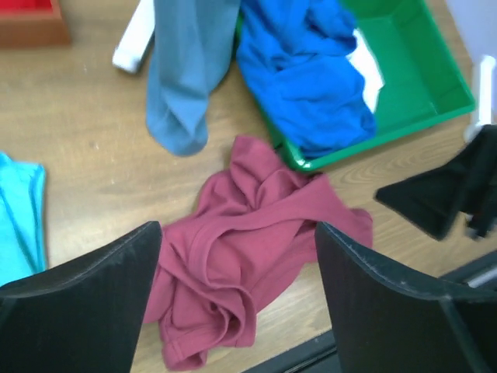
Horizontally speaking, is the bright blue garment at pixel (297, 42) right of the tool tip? Yes.
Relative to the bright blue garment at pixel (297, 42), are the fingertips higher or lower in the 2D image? In the 2D image, the fingertips appear lower than the bright blue garment at pixel (297, 42).
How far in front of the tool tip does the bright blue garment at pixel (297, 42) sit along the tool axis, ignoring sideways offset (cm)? 33.8 cm or so.
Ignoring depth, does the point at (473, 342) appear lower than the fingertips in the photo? Yes.
